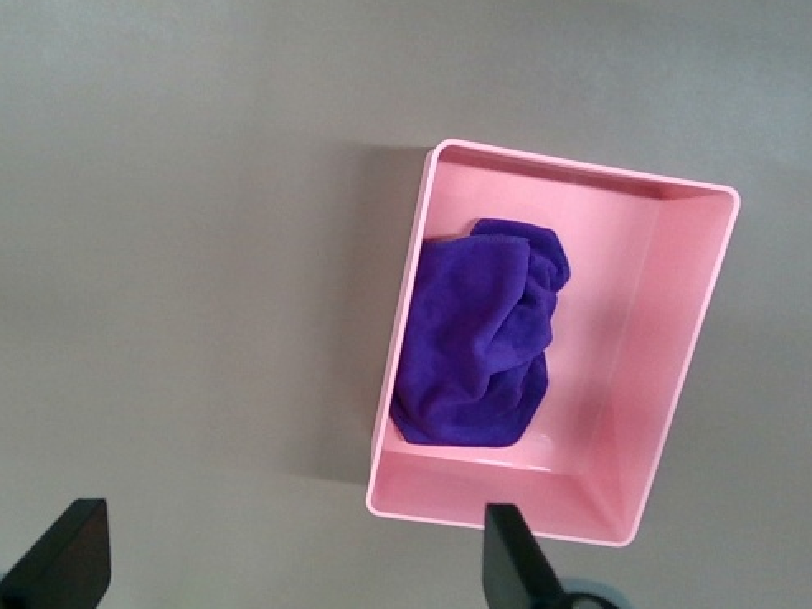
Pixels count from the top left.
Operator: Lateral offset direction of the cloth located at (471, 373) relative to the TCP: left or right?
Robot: Right, judging by the image.
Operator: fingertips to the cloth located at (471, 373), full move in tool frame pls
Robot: The gripper should go 13.1 cm right, 7.2 cm down and 42.2 cm forward.
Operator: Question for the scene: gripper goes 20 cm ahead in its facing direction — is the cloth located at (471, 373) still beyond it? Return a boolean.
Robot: true
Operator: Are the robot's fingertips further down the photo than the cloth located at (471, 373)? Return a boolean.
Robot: True.
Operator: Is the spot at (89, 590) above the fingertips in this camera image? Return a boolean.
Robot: False.
